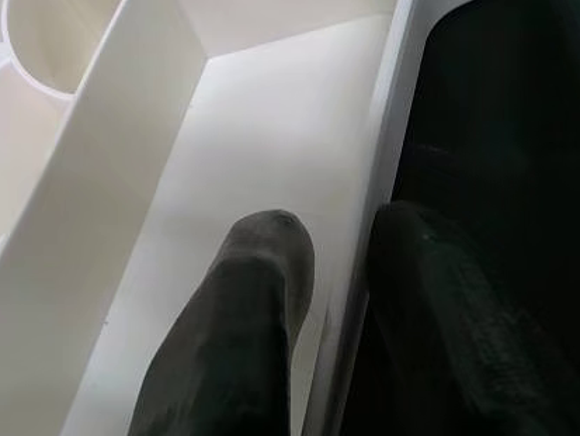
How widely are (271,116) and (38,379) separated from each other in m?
0.08

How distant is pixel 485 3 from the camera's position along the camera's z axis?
0.14 meters

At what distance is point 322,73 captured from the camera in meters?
0.15

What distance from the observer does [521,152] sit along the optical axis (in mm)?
116

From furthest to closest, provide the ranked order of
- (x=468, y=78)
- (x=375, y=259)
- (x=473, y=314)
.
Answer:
(x=468, y=78), (x=375, y=259), (x=473, y=314)

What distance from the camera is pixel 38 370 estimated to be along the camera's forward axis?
115 mm

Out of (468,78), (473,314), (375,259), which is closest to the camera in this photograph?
(473,314)

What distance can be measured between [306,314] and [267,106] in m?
0.07

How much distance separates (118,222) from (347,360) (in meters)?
0.07

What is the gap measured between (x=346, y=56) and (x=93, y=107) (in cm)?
6.4

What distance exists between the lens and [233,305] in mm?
68

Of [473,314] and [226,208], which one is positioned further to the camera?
[226,208]

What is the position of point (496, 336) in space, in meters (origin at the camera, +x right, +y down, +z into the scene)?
(0.022, 0.013, 0.062)

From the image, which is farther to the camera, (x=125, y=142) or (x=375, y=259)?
(x=125, y=142)

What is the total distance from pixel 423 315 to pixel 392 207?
0.080 feet

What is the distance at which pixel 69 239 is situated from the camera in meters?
0.12

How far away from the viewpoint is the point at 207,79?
158 millimetres

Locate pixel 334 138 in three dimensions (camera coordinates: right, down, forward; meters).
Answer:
(0.011, -0.019, 0.137)

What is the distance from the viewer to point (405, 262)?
0.253 ft

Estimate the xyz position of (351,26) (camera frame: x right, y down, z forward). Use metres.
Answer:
(0.016, -0.051, 0.149)

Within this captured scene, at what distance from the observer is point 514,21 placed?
133 mm

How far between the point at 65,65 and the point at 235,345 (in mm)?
110

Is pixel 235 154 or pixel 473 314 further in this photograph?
pixel 235 154
